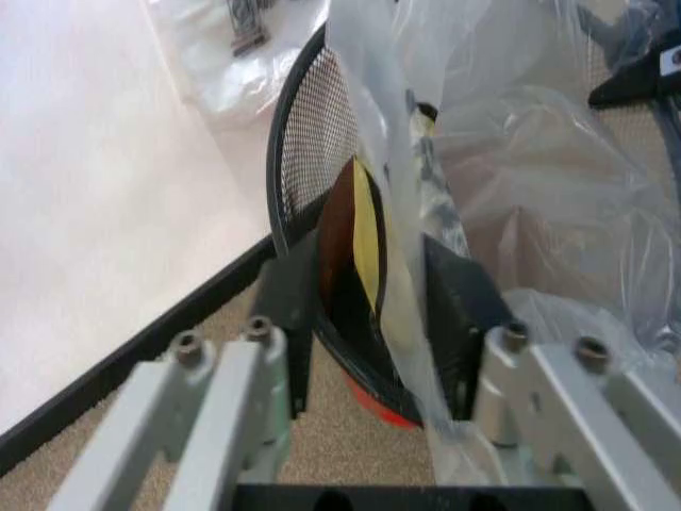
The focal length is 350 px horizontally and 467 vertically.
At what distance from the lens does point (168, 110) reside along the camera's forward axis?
0.38 meters

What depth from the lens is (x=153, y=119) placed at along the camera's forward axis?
0.37 meters

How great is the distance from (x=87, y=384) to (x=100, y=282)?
0.14m

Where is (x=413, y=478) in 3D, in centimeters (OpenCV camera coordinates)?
(8.9, 19.6, 41.0)

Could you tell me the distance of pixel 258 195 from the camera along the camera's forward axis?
497mm

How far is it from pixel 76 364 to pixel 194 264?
0.18m

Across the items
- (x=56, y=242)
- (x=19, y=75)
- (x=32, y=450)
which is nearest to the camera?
(x=19, y=75)

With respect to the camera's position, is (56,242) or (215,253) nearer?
(56,242)

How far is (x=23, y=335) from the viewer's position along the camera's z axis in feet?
1.34

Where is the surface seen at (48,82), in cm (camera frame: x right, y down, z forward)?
(-26.1, -11.9, 31.0)

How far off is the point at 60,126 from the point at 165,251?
160 mm

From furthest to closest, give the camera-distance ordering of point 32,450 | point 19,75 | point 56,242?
point 32,450, point 56,242, point 19,75

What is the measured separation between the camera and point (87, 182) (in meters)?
0.37

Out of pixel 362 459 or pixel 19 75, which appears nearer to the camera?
pixel 19 75

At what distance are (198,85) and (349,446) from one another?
35.5cm

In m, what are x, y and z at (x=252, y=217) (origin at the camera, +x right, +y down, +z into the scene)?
(-0.126, -0.045, 0.511)

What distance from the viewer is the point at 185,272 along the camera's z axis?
49.2 centimetres

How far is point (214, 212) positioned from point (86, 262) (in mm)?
153

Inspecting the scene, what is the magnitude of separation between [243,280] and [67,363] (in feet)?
0.80

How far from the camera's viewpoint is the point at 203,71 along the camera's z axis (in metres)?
0.34

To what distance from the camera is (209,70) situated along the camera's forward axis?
1.133 ft

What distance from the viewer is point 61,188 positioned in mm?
356

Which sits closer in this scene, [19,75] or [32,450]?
[19,75]
